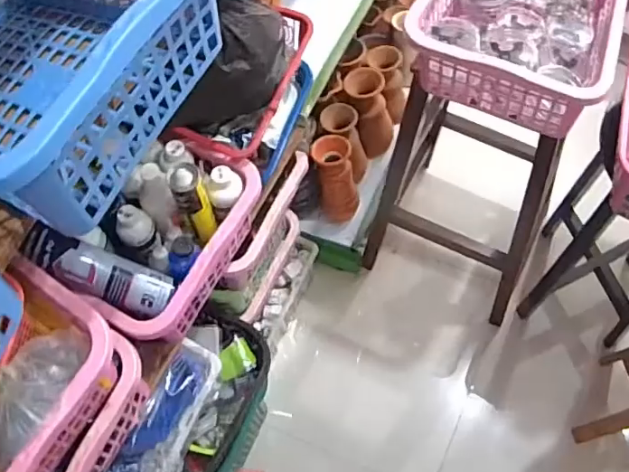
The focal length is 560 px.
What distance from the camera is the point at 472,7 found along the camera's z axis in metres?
0.87

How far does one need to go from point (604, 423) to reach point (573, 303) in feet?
1.21

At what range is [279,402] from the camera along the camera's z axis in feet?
4.76

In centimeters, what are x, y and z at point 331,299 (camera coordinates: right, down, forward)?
(4.7, 17.7, 153.0)

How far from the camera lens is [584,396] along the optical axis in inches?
50.32

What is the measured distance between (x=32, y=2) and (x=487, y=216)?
131.4 cm

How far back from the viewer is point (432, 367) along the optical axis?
1421 mm

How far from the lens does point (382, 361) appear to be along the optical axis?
4.810 feet

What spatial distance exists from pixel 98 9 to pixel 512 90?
568 mm

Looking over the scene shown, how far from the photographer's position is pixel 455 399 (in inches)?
53.75

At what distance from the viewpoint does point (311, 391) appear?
57.55 inches

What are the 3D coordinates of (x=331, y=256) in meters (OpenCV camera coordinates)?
(0.045, 0.056, 1.504)

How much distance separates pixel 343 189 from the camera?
1.37 meters

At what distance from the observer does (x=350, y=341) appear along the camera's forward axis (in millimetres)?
1510

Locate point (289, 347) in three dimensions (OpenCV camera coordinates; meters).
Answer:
(-0.069, 0.302, 1.476)
